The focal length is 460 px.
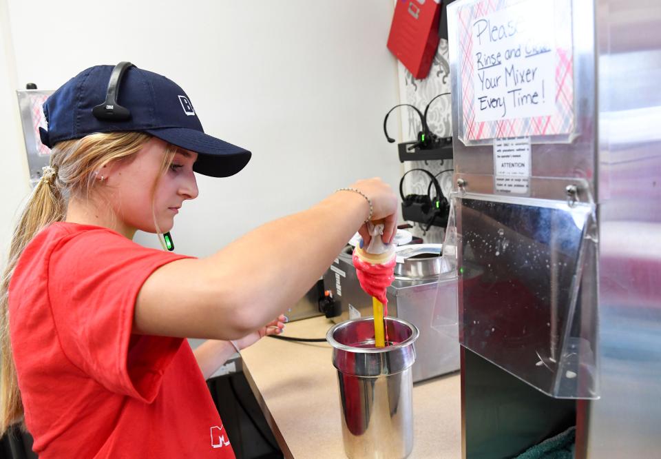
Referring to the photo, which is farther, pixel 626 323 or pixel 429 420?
pixel 429 420

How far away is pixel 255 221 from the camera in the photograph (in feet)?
5.68

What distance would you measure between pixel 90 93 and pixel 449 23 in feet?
1.72

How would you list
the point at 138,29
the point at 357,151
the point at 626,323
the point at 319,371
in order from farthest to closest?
the point at 357,151
the point at 138,29
the point at 319,371
the point at 626,323

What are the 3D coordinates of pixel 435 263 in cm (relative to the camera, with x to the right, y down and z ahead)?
(26, 8, 113)

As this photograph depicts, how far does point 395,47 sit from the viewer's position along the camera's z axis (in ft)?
5.87

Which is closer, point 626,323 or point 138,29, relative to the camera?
point 626,323

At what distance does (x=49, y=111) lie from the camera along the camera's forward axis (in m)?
0.74

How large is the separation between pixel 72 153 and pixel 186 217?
979mm

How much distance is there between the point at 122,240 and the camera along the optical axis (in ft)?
1.98

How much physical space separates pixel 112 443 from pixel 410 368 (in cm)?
49

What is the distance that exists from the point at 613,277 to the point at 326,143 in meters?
1.43

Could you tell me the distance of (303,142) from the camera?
178cm

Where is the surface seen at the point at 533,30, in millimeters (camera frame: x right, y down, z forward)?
(220, -215, 500)

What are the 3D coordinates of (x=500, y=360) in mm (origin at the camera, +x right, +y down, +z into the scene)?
(214, 165, 582)

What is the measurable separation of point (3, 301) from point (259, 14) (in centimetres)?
128

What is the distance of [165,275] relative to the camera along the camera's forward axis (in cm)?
53

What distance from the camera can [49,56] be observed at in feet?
4.83

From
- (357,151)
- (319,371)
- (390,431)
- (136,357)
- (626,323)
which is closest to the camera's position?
(626,323)

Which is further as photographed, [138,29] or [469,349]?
[138,29]

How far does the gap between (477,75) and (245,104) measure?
1.23 meters

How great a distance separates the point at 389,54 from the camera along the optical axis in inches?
72.9

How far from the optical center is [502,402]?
689 mm
